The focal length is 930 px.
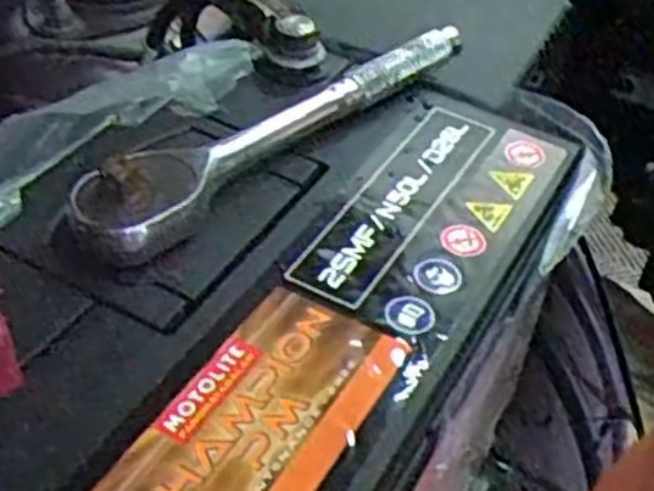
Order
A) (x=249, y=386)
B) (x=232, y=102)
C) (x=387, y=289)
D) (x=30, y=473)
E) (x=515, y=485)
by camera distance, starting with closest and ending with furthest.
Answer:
(x=30, y=473) → (x=249, y=386) → (x=387, y=289) → (x=232, y=102) → (x=515, y=485)

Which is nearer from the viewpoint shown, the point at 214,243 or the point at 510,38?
the point at 214,243

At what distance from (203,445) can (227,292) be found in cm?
6.0

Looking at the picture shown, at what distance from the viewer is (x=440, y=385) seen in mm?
294

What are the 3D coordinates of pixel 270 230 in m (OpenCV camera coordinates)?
(-0.020, -0.005, 0.330)

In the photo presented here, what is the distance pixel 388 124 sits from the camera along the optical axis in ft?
1.250

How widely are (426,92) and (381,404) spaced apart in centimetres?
16.6

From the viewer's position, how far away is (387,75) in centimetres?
38.6

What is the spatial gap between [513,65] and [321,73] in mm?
120

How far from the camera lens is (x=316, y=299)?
0.998 feet

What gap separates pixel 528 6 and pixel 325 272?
25.3 centimetres

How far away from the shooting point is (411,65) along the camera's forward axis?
1.291 feet

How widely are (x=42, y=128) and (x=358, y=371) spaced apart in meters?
0.163

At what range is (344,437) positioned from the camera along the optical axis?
266 millimetres

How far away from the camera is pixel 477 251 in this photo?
0.328 metres

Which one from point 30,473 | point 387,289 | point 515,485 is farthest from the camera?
point 515,485

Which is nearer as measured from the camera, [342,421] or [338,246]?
[342,421]

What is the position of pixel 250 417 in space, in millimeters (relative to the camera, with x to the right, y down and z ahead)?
(-22, 49, 269)

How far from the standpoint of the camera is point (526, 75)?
0.466m

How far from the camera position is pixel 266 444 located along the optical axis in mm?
263

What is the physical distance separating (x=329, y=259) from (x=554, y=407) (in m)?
0.300

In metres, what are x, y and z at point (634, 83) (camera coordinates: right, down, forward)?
(0.167, -0.088, 0.496)

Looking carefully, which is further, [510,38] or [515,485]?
[515,485]
